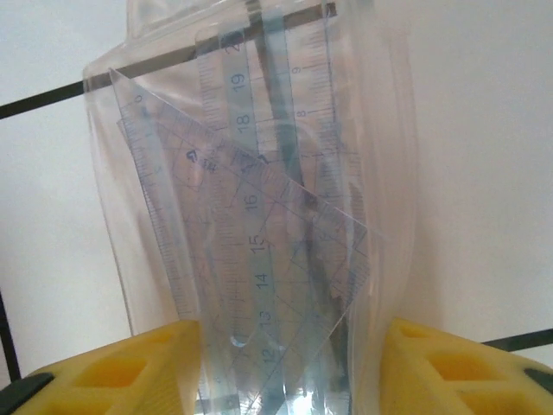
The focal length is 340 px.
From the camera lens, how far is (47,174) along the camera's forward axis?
102 mm

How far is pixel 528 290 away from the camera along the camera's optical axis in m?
0.090

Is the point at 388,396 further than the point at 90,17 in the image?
No

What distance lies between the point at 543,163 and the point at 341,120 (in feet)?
0.178

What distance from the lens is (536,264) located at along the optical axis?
89 mm

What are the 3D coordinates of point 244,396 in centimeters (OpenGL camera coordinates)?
(-0.9, -5.3, -9.7)

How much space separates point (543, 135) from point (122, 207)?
0.117 meters

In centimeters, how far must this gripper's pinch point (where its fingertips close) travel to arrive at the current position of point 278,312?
0.8

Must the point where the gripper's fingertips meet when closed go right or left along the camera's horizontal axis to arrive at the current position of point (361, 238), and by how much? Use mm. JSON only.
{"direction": "right", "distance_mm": 20}

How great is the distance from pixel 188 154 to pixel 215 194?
0.013 m

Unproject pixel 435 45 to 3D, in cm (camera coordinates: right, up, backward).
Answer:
(4.3, 4.5, -9.1)

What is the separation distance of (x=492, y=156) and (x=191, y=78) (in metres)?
0.084

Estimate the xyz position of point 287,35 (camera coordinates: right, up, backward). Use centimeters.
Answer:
(0.3, 4.6, -8.9)

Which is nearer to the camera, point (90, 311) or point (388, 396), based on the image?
point (388, 396)

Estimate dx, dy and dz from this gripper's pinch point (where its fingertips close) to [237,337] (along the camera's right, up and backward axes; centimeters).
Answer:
(-1.3, 0.0, -0.1)

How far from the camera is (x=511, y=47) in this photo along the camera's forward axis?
8.9 centimetres

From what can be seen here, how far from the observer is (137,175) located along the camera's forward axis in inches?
3.84

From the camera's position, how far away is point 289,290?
0.090 meters

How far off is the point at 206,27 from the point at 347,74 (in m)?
0.041

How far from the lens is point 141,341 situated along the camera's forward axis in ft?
0.254

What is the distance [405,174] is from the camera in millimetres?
90

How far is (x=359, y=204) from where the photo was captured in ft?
0.293

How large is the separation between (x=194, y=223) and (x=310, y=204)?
0.032 metres
